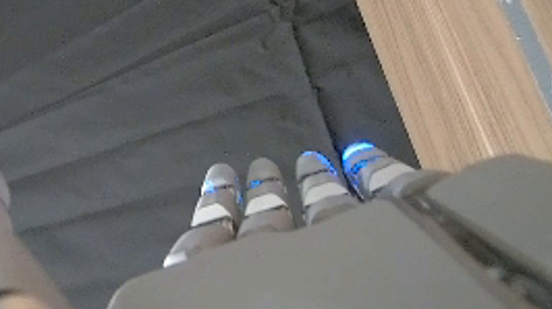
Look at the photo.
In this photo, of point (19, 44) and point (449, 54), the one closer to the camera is point (449, 54).
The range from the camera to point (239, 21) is 66.6 cm.
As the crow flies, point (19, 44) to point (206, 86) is 34.7 cm.
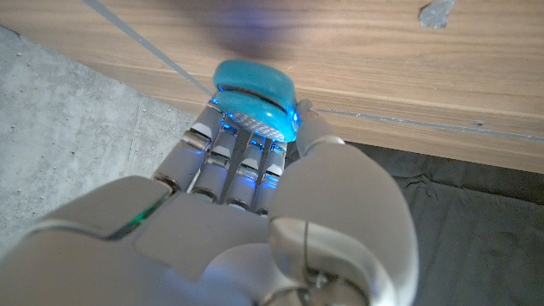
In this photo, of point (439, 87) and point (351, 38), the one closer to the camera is point (351, 38).
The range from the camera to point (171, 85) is 36.5 cm.
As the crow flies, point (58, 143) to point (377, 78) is 51.6 cm.
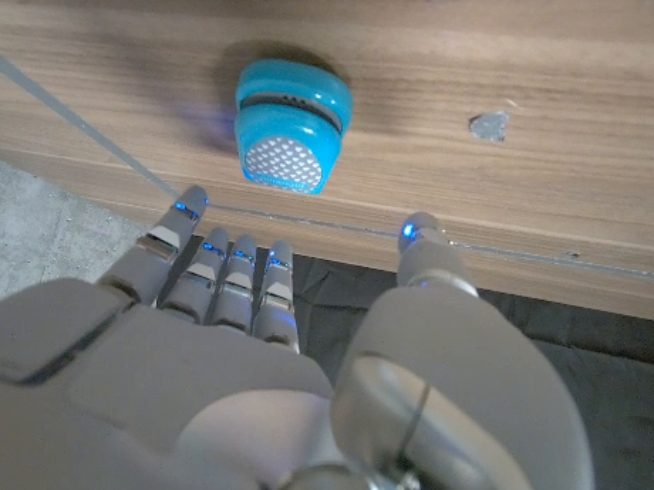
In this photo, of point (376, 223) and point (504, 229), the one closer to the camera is point (504, 229).
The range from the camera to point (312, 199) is 29.6 cm.
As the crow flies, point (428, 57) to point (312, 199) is 18.0 cm.
